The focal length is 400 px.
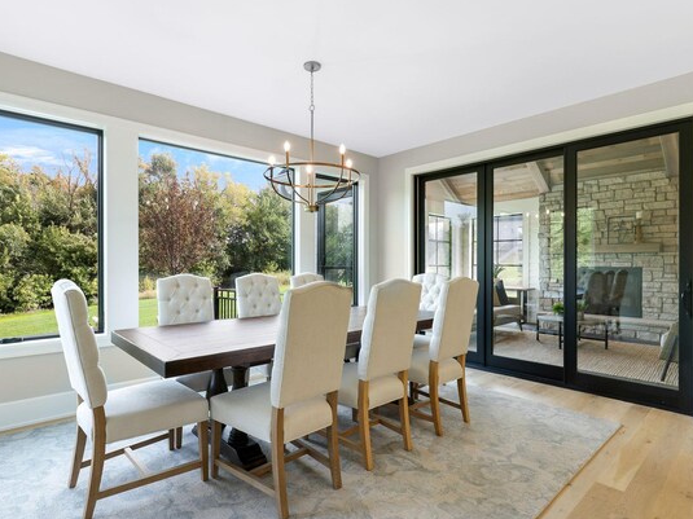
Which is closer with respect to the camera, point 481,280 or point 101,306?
point 101,306

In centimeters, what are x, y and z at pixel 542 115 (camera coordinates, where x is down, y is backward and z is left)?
(-142, -401, -192)

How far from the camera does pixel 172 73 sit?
9.97 ft

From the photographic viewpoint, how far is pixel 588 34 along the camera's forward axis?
8.64 ft

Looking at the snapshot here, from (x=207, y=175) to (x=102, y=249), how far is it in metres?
1.48

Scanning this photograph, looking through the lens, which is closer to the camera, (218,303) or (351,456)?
(351,456)

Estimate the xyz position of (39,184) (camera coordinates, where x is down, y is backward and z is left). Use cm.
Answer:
(-59, -297, 241)

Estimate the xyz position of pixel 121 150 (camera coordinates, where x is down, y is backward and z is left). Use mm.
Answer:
(-916, -3224, 1903)

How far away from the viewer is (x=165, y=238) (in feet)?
13.1

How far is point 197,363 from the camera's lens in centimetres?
179

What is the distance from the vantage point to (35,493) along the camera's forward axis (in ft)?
6.28

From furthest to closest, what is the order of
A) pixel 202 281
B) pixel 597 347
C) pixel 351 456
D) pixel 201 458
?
pixel 597 347
pixel 202 281
pixel 351 456
pixel 201 458

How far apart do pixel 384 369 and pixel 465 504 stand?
2.48 feet

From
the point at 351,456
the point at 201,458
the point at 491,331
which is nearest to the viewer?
the point at 201,458

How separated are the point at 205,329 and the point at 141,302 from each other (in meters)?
1.38

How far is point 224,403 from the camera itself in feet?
6.60

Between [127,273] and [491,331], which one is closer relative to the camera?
[127,273]

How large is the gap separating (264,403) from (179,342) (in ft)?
1.98

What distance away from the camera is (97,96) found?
312 cm

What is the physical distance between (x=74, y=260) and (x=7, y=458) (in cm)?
149

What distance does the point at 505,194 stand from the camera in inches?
173

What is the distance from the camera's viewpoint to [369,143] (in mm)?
4910

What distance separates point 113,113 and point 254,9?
5.60 ft
